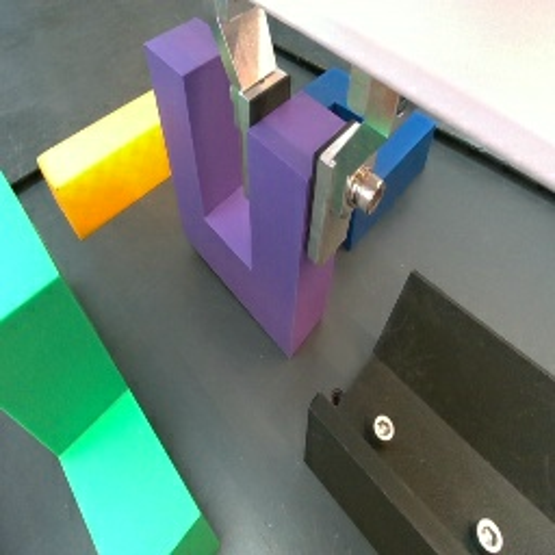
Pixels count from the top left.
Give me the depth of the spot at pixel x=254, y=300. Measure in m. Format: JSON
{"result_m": 0.206}
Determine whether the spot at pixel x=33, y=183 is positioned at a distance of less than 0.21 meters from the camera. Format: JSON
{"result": false}
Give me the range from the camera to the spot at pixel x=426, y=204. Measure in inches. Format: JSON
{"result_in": 9.9}
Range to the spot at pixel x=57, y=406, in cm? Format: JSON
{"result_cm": 11.6}
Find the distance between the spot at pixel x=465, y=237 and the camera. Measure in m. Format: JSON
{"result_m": 0.235}
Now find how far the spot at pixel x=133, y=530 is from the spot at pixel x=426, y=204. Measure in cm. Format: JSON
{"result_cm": 23.8}
